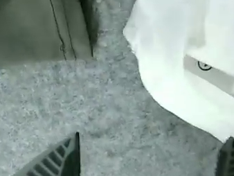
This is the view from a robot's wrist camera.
Q1. Could you estimate how far the spot at (x=166, y=122) is from the camera?
A1. 8.5 inches

Q2. Estimate the distance between the camera and the spot at (x=102, y=115).
A2. 8.2 inches

Q3. Now determine: the spot at (x=40, y=85) or the spot at (x=6, y=42), which is farther from the camera?
A3. the spot at (x=40, y=85)

Q4. Please report the distance between the lens and the spot at (x=101, y=154).
A4. 8.5 inches

Q5. Please report the distance between the lens and the spot at (x=160, y=116).
A5. 8.5 inches

Q6. Not the pixel distance, the real one: how far is the spot at (x=101, y=154) from the spot at (x=102, y=115)?
A6. 1.1 inches

Q7. Estimate the camera's range to the spot at (x=112, y=120).
A7. 8.3 inches

